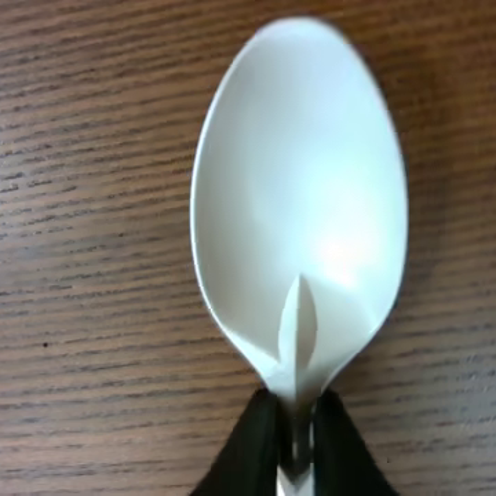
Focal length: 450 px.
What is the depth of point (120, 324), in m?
0.095
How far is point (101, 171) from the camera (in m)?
0.088
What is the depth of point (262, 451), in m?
0.068
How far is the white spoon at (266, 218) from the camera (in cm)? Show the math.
Physical span ≈ 4.0 cm
Opposite edges: (190, 218), (407, 218)
Span in pixels = 407 - 190 = 217 px
Depth = focal length · physical span / span in pixels = 450 · 4.0 / 217 = 8.3 cm
